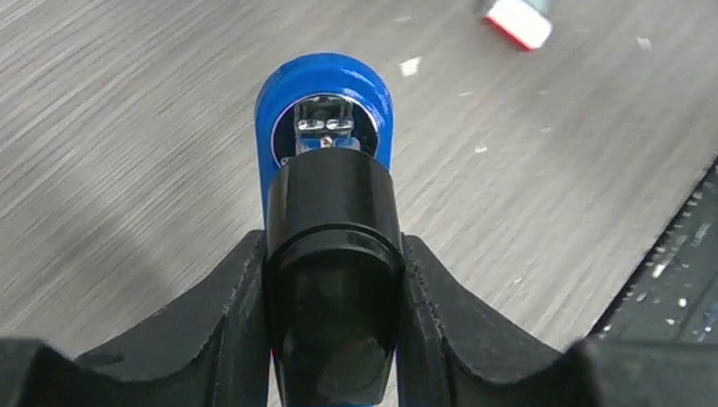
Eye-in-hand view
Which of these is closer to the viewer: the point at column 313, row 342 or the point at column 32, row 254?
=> The point at column 313, row 342
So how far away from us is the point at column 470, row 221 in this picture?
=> 34.2 centimetres
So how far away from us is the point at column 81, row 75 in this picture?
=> 26.5 centimetres
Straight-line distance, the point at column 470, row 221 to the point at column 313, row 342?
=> 23.8 centimetres
